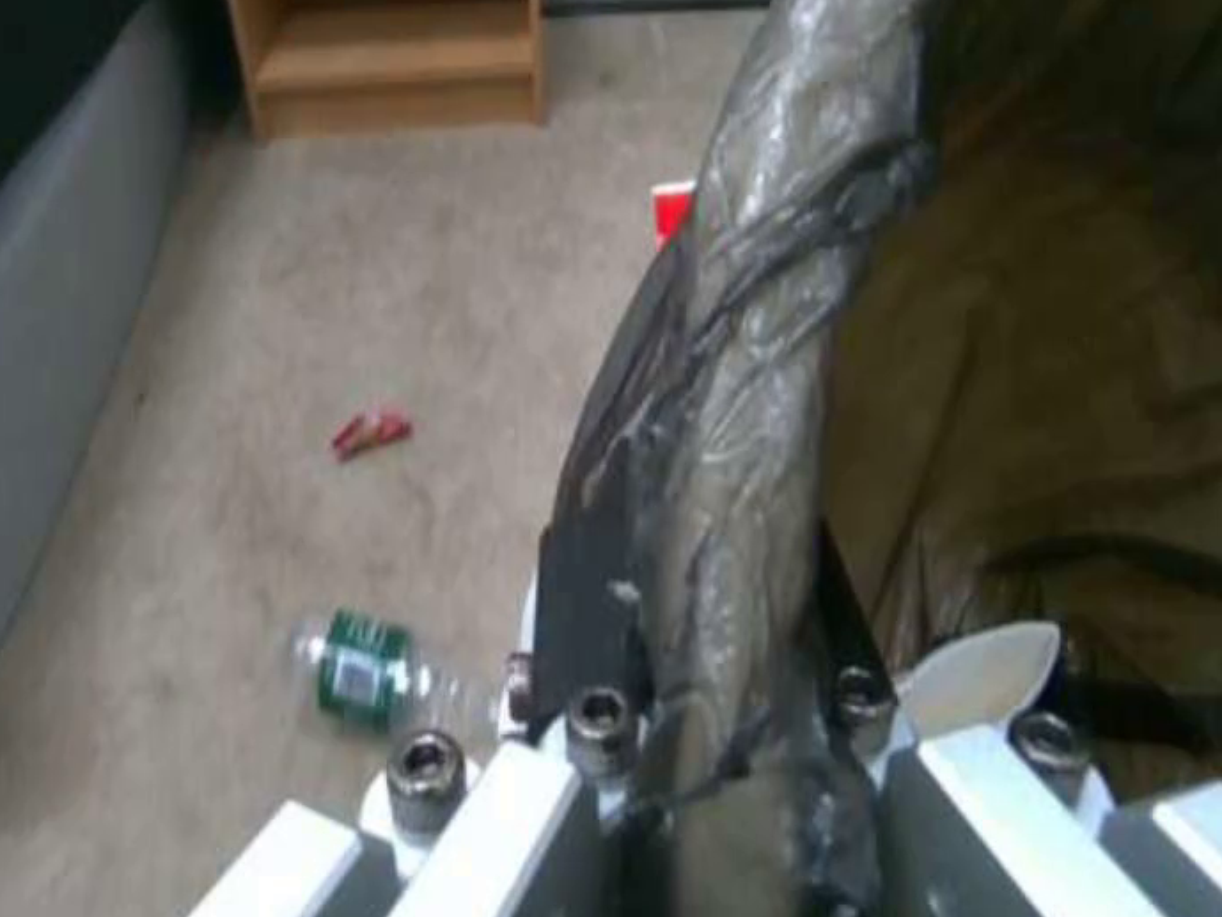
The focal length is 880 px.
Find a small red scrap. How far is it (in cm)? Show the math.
Position in the image: (376, 428)
Endpoints: (332, 444), (407, 416)
Size in pixels = sqrt((407 - 332)^2 + (444 - 416)^2) = 80 px
Actual size ≈ 7.2 cm
Depth = focal length * actual size / size in pixels = 880 * 7.2 / 80 = 79.2 cm
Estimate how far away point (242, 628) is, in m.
0.694
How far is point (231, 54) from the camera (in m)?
1.288
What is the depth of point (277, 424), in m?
0.842
